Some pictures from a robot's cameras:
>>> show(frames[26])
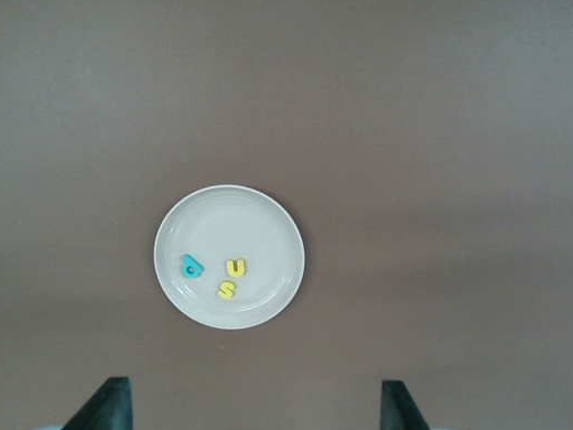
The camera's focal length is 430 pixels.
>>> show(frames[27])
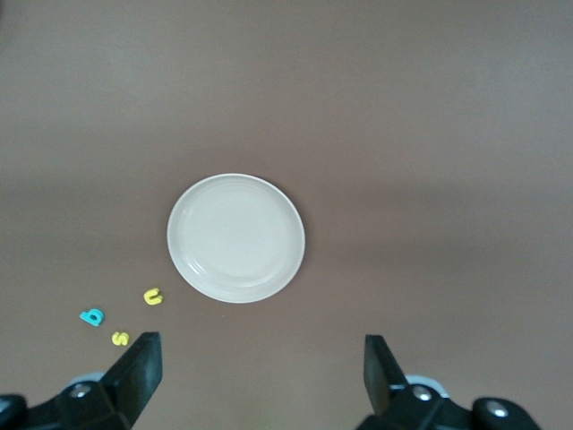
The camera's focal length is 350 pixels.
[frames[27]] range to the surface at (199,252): 525 millimetres
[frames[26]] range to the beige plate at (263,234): 574 millimetres
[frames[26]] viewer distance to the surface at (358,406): 629 millimetres
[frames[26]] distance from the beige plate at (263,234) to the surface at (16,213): 334 millimetres
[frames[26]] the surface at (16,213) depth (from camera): 572 millimetres
